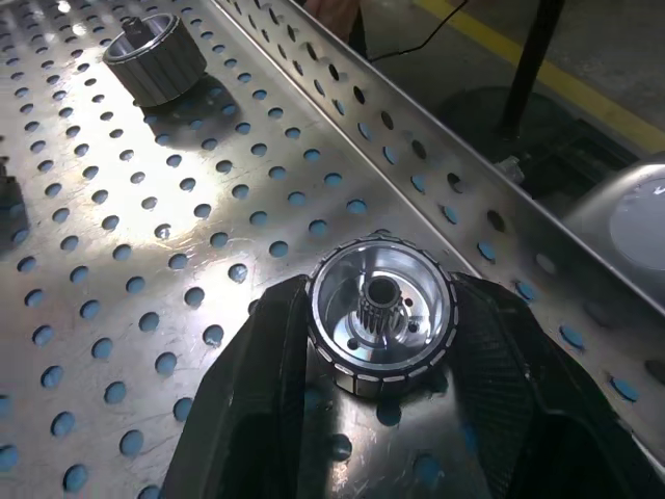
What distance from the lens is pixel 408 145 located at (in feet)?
0.417

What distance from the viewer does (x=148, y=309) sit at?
0.124 m

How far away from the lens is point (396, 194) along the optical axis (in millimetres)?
141

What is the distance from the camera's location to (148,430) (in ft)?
0.345

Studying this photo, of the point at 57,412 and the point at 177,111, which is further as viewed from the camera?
the point at 177,111

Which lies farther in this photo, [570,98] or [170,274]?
[570,98]

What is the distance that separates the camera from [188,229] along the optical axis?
139mm

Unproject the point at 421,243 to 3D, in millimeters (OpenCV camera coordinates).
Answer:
(28, -3, 129)

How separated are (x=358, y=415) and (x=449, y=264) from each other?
0.052 metres

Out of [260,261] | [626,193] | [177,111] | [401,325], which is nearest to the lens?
[401,325]

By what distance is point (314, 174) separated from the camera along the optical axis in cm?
14.8

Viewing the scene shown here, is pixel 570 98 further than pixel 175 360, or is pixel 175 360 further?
pixel 570 98

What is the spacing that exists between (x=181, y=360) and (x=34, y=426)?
1.67 inches

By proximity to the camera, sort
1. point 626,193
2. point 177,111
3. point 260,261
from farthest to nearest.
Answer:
point 626,193, point 177,111, point 260,261

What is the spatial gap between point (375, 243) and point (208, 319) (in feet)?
0.177

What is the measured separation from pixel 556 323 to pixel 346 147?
9.5 cm

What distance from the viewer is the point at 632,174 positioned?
0.872 ft

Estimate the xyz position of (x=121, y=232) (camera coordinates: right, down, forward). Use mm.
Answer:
(-74, -8, 141)

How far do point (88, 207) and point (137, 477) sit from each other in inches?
3.87

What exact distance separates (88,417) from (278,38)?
6.21 inches

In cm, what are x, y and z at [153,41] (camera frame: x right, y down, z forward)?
(-7.3, -8.7, 16.2)

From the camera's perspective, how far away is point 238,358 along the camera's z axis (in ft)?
0.240

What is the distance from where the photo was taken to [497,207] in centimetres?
10.2
